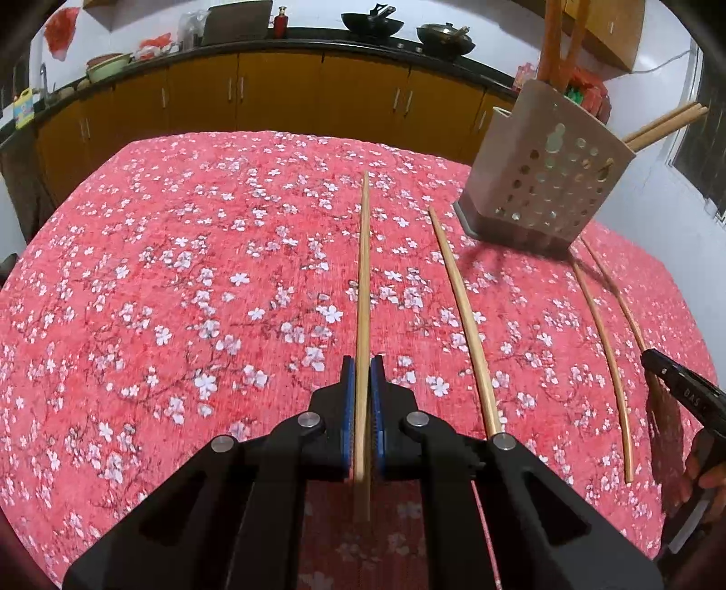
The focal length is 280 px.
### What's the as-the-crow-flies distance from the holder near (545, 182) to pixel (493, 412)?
17.7 centimetres.

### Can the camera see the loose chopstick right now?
Yes.

